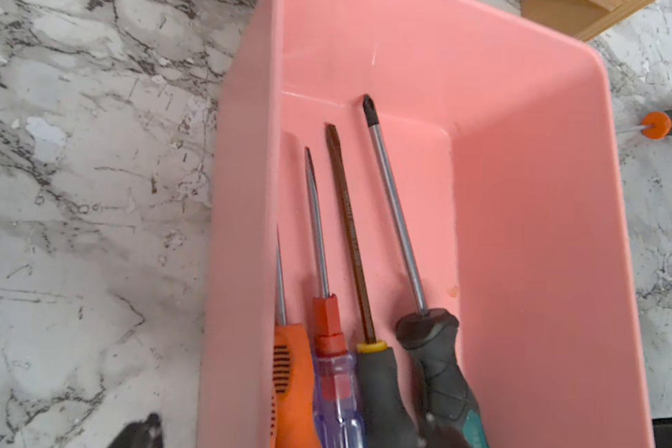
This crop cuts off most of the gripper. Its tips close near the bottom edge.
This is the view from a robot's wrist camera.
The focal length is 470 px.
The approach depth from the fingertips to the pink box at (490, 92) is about 15.5 cm.
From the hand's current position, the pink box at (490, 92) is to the right.
